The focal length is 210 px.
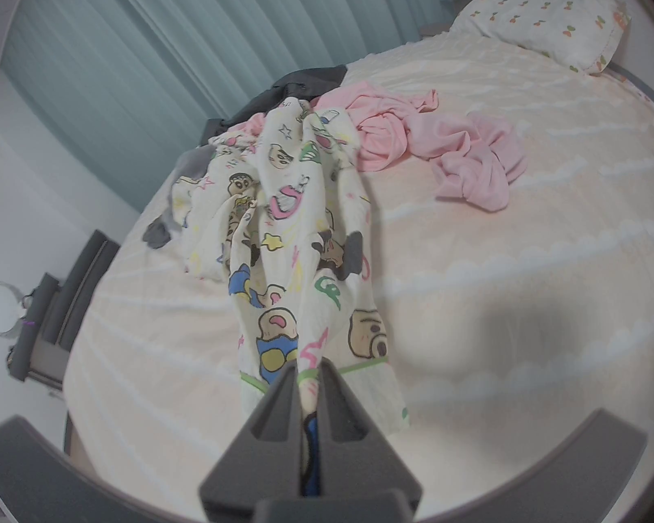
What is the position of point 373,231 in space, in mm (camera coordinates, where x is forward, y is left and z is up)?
(189, -42, 27)

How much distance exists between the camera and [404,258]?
16.3 centimetres

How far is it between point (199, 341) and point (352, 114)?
1.157ft

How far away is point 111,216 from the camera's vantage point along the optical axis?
4.892ft

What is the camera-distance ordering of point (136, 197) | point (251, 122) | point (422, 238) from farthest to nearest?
point (136, 197)
point (251, 122)
point (422, 238)

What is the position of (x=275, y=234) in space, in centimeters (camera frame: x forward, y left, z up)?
(14.7, 3.7, 2.0)

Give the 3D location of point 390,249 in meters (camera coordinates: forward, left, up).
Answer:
(0.172, -0.053, 0.010)

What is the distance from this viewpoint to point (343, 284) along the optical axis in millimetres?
110

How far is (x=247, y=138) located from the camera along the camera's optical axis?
0.34 m

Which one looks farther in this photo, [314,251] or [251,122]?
[251,122]

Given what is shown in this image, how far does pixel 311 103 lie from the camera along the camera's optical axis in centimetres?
34.9

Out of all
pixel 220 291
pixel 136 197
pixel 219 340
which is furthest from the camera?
pixel 136 197

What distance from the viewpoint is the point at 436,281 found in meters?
0.14

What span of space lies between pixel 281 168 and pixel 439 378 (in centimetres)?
20.6

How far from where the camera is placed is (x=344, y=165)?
0.18 meters

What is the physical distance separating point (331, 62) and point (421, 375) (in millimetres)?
1422

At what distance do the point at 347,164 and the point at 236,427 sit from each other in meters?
0.25

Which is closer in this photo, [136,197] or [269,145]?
[269,145]

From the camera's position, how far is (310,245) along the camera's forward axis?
0.11 m

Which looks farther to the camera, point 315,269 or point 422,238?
point 422,238

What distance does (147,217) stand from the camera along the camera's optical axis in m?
0.68

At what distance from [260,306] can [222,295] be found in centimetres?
13.1

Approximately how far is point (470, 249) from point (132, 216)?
2.79 meters
